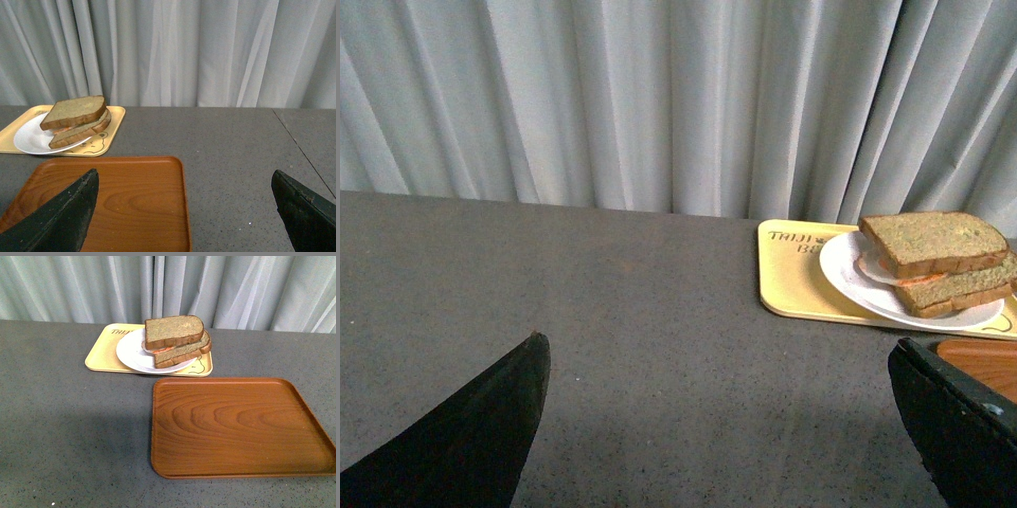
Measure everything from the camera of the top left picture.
- Could you estimate how far point (69, 104) is from the camera? Tell me briefly.
- That's 0.520 m.
- Could you estimate how far point (308, 160) is from the camera? Tell me briefly.
- That's 0.462 m.
- Could you estimate how far the wooden tray at (131, 205) is from the camera? Tell me briefly.
- That's 0.365 m.
- Could you estimate how far point (157, 27) is from the camera? Tell me briefly.
- That's 0.527 m.
- Could you estimate how far point (87, 78) is from the camera? Tell me briefly.
- That's 0.637 m.
